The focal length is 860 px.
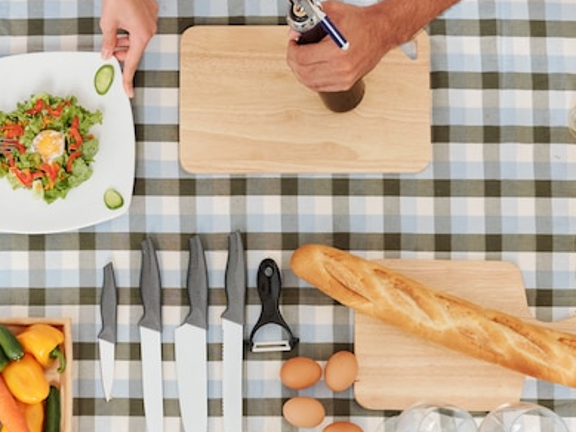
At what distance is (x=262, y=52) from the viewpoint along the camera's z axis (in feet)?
4.14

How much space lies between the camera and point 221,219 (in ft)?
4.18

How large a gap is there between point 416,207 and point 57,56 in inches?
22.6

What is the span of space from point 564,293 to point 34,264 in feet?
2.57

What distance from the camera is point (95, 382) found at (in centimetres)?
126

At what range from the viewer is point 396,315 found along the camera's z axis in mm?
1196

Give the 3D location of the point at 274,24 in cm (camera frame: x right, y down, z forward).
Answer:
(-2, -29, 128)

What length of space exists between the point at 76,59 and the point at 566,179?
744mm

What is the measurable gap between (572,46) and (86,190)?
0.75 meters

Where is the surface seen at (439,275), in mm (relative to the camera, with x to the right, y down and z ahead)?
(220, 87, 1266)

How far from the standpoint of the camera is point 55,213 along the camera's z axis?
124 cm

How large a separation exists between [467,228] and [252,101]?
0.37 metres

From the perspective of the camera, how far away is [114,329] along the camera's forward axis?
49.2 inches

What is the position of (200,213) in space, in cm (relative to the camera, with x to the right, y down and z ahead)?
(-13, 0, 127)

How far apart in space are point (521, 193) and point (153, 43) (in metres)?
0.59

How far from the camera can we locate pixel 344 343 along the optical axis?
4.19 feet

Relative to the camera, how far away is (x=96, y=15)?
1281 millimetres

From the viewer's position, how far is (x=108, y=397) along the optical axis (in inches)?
49.5
